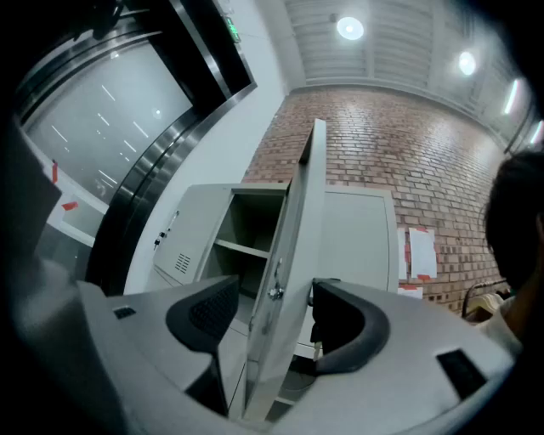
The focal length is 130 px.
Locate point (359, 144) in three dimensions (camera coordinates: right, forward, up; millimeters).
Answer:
(832, 1016, 700)

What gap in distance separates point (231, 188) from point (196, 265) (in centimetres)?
32.8

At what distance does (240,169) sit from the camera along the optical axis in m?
1.12

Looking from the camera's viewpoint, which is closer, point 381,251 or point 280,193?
point 381,251

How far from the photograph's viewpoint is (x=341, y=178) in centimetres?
91.8

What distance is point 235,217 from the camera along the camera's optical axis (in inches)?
20.27

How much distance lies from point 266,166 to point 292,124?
82.1 cm

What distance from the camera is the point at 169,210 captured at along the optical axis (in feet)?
1.87

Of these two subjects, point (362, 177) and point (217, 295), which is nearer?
point (217, 295)

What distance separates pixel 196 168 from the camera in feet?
2.32

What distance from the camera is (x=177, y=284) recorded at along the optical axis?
0.38 meters

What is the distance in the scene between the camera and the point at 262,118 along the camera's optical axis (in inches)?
55.18

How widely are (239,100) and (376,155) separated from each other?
1.34 meters

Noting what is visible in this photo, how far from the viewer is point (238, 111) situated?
3.225ft

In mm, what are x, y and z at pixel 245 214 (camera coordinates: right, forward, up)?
(-126, 568, 6)

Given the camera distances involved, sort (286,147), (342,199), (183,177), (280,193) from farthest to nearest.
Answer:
1. (286,147)
2. (183,177)
3. (280,193)
4. (342,199)

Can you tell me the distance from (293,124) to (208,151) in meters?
1.23
